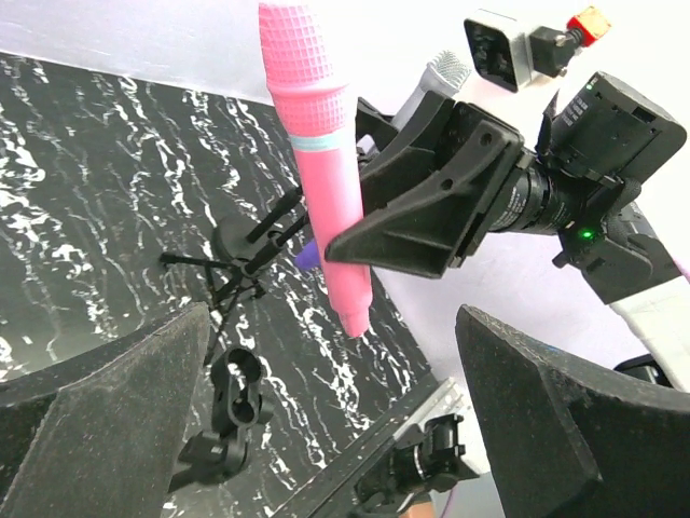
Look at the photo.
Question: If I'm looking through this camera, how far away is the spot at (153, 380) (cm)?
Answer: 10.5

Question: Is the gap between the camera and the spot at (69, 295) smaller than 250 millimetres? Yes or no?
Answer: No.

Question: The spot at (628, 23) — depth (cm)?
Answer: 62.7

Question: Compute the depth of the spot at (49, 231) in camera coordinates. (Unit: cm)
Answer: 49.1

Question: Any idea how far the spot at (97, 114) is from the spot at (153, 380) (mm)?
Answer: 659

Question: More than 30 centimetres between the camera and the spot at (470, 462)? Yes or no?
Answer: Yes.

